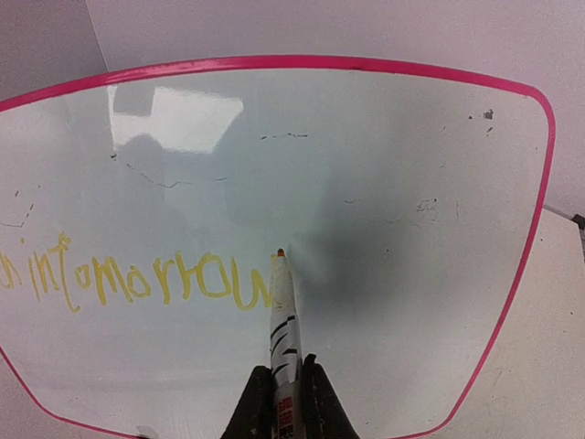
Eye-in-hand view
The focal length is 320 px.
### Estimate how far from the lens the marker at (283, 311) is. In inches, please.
4.3

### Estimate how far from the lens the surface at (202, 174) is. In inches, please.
5.6

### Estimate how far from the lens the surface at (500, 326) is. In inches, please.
7.5

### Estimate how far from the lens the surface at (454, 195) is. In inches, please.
5.9

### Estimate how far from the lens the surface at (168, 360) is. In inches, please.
7.5

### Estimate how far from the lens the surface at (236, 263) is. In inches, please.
6.4

